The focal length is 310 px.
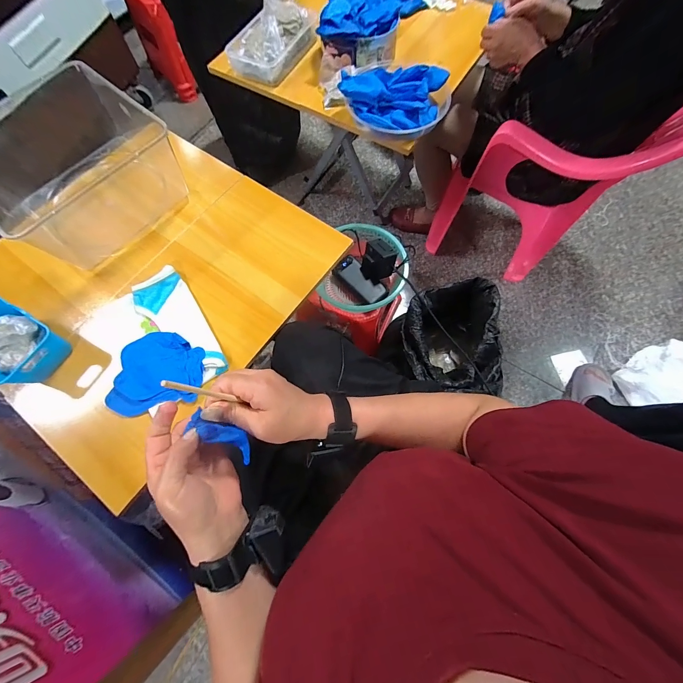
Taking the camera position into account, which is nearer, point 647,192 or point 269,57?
point 269,57

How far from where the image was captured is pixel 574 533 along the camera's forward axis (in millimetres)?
176

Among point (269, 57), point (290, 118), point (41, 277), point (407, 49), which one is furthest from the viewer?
point (290, 118)

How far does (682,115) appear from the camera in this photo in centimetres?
67.6

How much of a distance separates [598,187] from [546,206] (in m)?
0.111

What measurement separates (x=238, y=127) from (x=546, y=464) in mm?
1307

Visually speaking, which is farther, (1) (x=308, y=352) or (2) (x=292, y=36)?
(2) (x=292, y=36)

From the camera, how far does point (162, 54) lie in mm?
1210

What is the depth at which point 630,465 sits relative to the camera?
18.5 cm

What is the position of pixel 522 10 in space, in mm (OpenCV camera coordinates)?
(387, -708, 656)

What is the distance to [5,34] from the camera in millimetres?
843

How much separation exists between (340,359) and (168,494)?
0.999 ft

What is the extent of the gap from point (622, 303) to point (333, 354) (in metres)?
1.089

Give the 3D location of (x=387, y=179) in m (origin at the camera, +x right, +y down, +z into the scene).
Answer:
(0.186, -0.661, 1.249)

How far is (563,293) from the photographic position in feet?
3.436

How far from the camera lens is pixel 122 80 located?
45.24 inches

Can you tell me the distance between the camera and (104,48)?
1.077m

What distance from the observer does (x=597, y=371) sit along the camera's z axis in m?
0.942

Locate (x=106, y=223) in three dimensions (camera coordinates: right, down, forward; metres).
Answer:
(-0.478, -0.241, 0.624)

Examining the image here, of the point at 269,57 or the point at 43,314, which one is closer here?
the point at 43,314

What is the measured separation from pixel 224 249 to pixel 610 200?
1.410 metres

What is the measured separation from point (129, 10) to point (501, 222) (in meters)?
1.586

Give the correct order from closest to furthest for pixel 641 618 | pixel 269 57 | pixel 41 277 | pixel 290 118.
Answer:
pixel 641 618 < pixel 41 277 < pixel 269 57 < pixel 290 118
